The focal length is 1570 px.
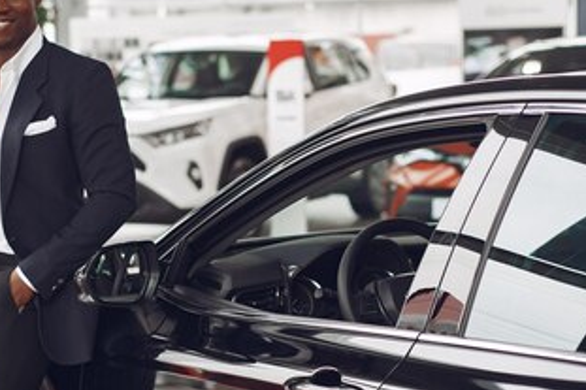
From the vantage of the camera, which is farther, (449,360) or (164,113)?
(164,113)

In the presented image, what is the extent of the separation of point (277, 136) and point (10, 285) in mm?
7261

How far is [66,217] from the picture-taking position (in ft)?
11.5

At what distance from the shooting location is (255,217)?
10.5 ft

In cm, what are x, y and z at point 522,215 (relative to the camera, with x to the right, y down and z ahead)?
(37, 3, 255)

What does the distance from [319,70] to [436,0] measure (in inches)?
492

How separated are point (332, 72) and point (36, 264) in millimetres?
10838

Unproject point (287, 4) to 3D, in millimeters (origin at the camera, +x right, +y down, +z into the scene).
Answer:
(-98, -3100, 25793)

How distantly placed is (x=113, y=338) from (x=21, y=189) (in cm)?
39

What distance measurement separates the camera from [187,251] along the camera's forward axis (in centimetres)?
336

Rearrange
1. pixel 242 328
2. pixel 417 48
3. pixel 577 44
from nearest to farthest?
pixel 242 328, pixel 577 44, pixel 417 48

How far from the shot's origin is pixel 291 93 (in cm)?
1049

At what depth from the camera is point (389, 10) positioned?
25836 mm

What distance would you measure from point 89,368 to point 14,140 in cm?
54

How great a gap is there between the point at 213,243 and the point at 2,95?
1.96ft

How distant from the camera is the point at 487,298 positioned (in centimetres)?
257

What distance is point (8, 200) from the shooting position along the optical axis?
11.3ft

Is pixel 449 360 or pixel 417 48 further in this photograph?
pixel 417 48

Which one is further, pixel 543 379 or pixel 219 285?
pixel 219 285

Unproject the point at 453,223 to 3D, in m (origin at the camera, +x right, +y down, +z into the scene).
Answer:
(0.27, 0.05, 2.64)

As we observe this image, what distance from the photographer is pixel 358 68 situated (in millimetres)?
14560

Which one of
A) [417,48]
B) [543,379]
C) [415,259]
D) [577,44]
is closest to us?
[543,379]

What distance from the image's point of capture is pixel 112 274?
334 centimetres
